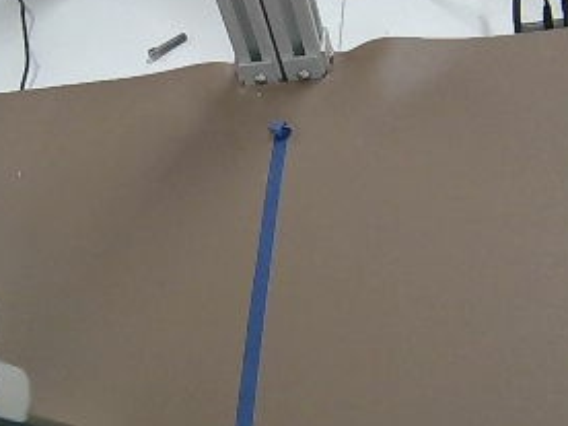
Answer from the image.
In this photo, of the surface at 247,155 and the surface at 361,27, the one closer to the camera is the surface at 247,155.
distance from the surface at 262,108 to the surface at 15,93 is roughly 22.5 cm
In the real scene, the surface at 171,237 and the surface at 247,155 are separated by 8.3 cm, point to point.
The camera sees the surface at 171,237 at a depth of 64.4 cm.
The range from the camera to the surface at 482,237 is 58.7 cm.
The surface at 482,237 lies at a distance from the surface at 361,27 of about 35.6 cm.
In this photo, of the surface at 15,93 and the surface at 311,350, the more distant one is the surface at 15,93.
